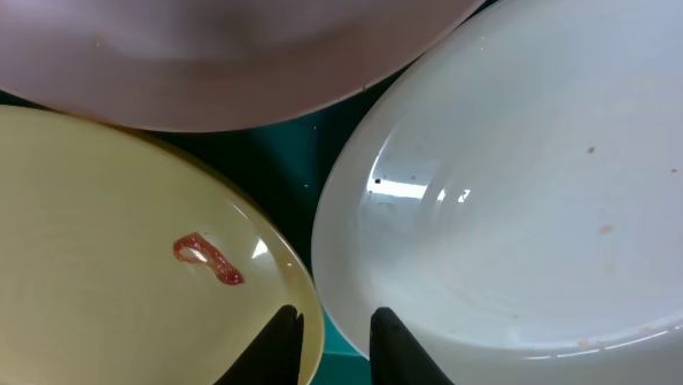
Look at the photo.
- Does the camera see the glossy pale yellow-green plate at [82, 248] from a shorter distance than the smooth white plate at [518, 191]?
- no
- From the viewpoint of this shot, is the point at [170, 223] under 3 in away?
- no
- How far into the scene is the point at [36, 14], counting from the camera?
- roughly 10.3 cm
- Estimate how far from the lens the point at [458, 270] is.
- roughly 14.8 cm
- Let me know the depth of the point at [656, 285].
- roughly 14.9 cm
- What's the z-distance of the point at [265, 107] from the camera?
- roughly 10.1 cm
